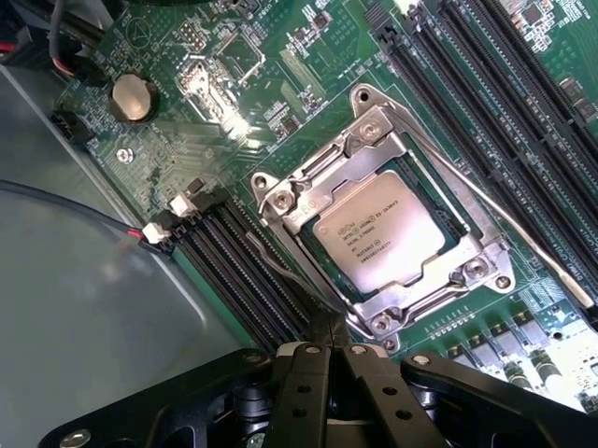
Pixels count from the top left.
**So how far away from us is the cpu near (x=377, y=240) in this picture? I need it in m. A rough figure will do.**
About 0.15 m.

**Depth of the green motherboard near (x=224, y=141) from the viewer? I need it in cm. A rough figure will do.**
About 17 cm.

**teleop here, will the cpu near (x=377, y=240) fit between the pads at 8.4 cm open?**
Yes.

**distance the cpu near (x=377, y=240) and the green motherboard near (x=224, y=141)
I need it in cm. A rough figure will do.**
About 8 cm.

